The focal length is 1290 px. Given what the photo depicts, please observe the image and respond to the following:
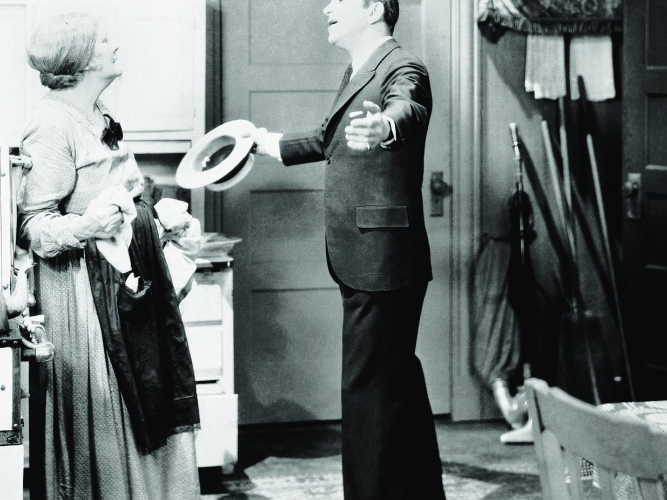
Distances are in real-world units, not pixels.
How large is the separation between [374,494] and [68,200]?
1.28 meters

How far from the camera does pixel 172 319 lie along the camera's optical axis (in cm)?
379

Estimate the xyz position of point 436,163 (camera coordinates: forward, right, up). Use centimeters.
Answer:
(564, 44, 37)

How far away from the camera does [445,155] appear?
18.5 ft

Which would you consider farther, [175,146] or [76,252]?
[175,146]

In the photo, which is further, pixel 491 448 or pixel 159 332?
pixel 491 448

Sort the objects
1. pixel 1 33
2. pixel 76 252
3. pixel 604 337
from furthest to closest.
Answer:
1. pixel 604 337
2. pixel 1 33
3. pixel 76 252

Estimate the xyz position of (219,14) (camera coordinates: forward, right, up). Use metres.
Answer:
(5.29, -0.47, 0.97)

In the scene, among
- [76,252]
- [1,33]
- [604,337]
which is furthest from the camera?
[604,337]

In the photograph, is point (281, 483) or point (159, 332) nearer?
point (159, 332)

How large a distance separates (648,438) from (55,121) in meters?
2.12

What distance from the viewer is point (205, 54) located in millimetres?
5174

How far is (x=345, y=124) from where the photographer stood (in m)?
3.92

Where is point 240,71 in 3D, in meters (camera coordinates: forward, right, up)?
(5.35, -0.39, 0.74)

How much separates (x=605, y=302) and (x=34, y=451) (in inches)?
120

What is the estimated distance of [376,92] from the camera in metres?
3.88

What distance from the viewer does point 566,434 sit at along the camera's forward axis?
7.03ft

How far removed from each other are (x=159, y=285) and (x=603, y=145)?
2.74 m

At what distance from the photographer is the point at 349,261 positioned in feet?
12.8

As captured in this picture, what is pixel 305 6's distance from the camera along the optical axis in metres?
5.38

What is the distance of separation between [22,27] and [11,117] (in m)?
0.34

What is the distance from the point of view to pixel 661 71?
5.18 metres

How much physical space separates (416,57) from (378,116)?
44cm
